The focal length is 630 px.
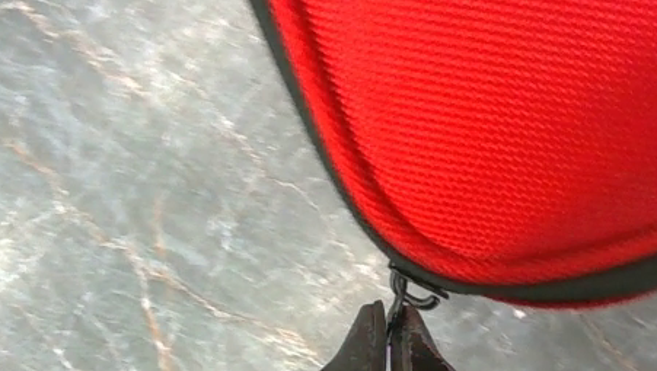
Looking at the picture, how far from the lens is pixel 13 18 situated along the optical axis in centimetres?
22.8

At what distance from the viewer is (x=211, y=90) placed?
21.8cm

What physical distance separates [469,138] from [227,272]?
14.4 cm

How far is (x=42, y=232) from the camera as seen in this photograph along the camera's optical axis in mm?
244

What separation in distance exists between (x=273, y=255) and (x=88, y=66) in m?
0.089

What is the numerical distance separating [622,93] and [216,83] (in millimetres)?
146

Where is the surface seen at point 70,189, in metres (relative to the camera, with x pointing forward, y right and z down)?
(0.238, -0.092, 0.002)

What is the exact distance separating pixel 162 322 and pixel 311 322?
58 millimetres

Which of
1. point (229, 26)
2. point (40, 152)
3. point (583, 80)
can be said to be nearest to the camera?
point (583, 80)

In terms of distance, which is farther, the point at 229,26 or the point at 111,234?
the point at 111,234

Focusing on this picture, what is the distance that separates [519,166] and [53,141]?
0.182m

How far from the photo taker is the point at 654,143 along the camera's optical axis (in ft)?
0.329

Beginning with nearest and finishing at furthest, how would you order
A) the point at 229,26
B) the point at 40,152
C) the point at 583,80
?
the point at 583,80 → the point at 229,26 → the point at 40,152

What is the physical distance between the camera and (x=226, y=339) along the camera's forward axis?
0.237 metres

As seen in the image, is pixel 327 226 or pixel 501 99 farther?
pixel 327 226

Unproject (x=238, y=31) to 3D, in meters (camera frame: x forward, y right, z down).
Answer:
(0.212, -0.028, -0.049)

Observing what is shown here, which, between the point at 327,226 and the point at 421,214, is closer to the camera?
the point at 421,214

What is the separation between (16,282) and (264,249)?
0.100 meters

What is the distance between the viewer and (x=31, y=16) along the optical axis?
227 mm

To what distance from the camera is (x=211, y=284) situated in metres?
0.233

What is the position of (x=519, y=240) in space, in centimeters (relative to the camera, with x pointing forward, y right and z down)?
(10.9, 3.4, 1.0)

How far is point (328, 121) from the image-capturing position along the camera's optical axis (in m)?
0.112

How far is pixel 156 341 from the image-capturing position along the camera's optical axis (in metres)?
0.244
